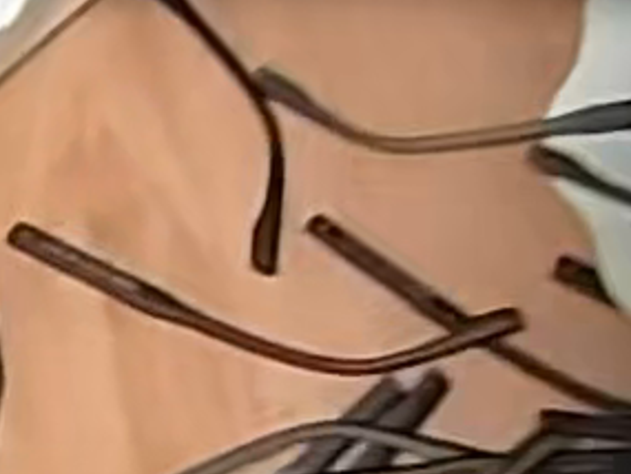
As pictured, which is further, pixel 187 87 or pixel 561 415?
pixel 187 87

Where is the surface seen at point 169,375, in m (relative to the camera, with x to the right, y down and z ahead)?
(-0.036, 0.034, 0.402)

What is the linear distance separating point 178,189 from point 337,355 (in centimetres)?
6.4

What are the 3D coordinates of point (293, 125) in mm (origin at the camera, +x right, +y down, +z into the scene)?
(-6, -30, 424)

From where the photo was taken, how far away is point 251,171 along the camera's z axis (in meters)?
0.417

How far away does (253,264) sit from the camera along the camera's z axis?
0.405m

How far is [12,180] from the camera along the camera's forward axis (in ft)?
1.402

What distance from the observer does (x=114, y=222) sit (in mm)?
418

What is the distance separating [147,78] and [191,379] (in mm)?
87

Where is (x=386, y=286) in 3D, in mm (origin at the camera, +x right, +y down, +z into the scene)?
(18, 12, 398)

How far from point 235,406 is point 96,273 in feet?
0.163

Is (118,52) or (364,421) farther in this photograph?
(118,52)

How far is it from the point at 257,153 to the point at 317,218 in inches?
1.09

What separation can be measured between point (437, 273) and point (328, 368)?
36 mm

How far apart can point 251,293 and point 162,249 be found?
2.8 cm

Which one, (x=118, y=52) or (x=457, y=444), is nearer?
(x=457, y=444)

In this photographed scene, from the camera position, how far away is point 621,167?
0.403 meters

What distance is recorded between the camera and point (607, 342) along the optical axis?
382mm

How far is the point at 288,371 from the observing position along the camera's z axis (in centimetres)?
39.4

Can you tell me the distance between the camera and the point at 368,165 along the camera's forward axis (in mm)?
416

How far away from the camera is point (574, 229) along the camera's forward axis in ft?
1.297
